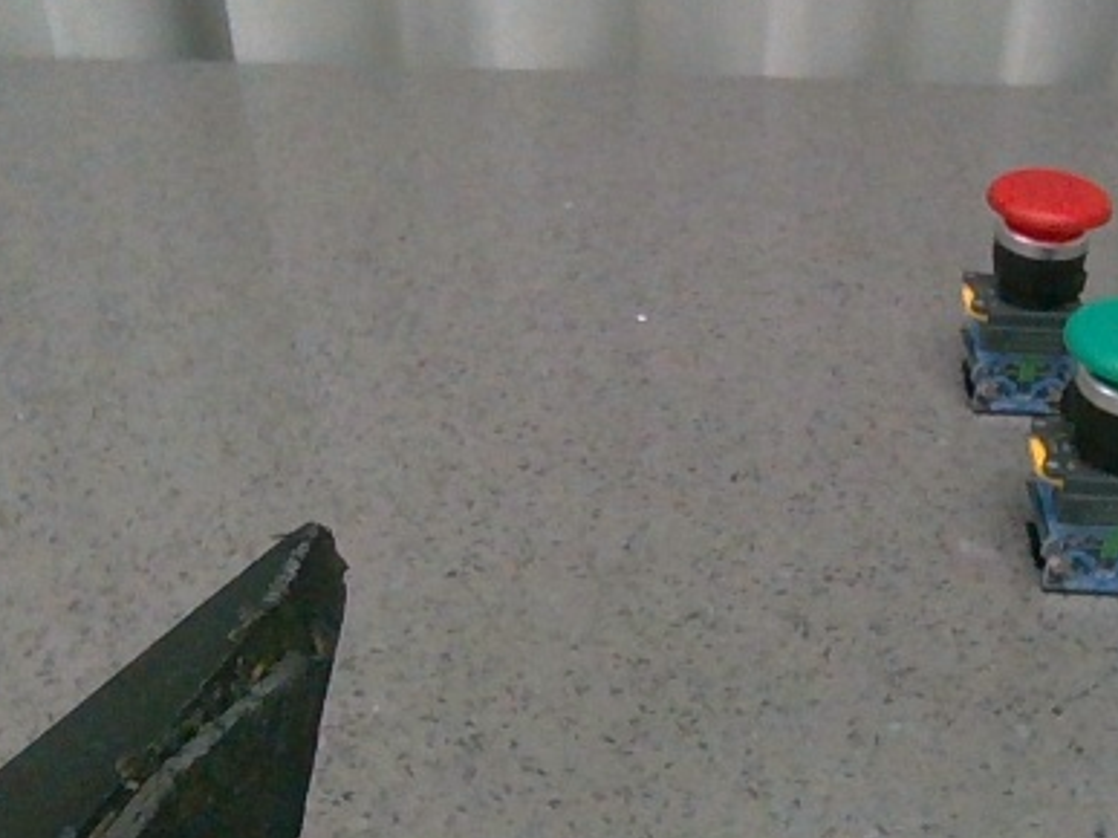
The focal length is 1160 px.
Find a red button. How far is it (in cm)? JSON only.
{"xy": [1044, 203], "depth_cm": 35.2}
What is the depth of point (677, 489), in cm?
33.9
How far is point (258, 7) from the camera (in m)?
0.669
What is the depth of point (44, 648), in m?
0.280
